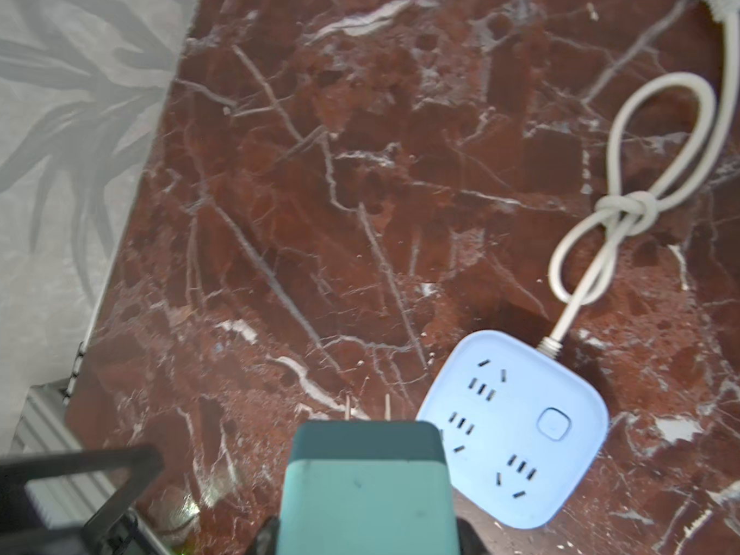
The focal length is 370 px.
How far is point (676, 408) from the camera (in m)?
0.220
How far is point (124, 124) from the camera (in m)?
0.474
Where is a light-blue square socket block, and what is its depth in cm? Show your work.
Pixel: (518, 416)
Edge pixels: (463, 495), (553, 360)
Apparent size = √((553 - 463)² + (495 - 360)²) = 162 px
Real size ≈ 9.8 cm
Depth = focal length · real size / apparent size = 370 · 9.8 / 162 = 22.4 cm
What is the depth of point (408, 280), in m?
0.294
